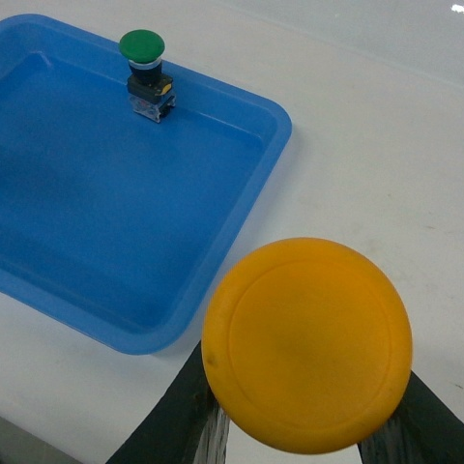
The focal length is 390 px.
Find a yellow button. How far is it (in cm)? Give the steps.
Location: (306, 331)
Endpoints: (202, 345), (411, 345)
Apparent size = 411 - 202 = 209 px
Actual size ~ 3.8 cm
Distance from the camera = focal length * actual size / apparent size = 390 * 3.8 / 209 = 7.1 cm
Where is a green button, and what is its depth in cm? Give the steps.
Location: (141, 45)
Endpoints: (119, 46), (164, 46)
Apparent size = 164 - 119 = 45 px
Actual size ~ 3.8 cm
Distance from the camera = focal length * actual size / apparent size = 390 * 3.8 / 45 = 32.9 cm
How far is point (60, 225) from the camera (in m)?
0.326
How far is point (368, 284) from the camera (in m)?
0.072
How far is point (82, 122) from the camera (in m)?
0.381
